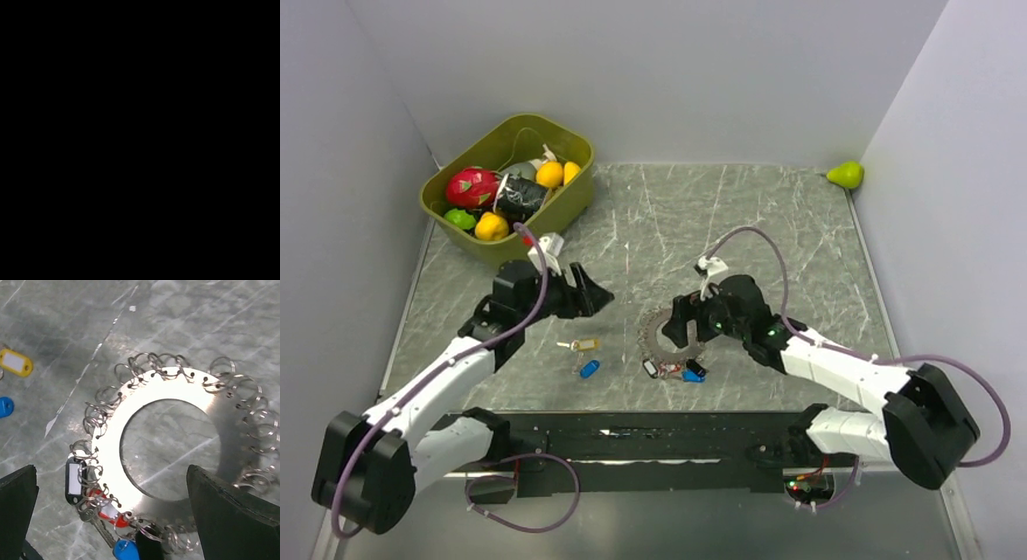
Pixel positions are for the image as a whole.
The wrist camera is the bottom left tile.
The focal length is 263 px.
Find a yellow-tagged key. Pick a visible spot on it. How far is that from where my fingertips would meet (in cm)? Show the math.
Where the fingertips would meet: pixel (111, 471), depth ≈ 14.9 cm
Yellow-tagged key: pixel (14, 361), depth ≈ 28.8 cm
Ahead = object depth − fingertip depth = 28.8 − 14.9 = 13.9 cm
Right of the fingertips ≈ -11.2 cm
Down from the fingertips ≈ -10.4 cm
Distance = √(ahead² + right² + down²) = √(13.9² + (-11.2)² + (-10.4)²) = 20.7 cm
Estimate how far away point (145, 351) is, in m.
0.24
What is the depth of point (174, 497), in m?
0.22
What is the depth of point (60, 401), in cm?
26.8
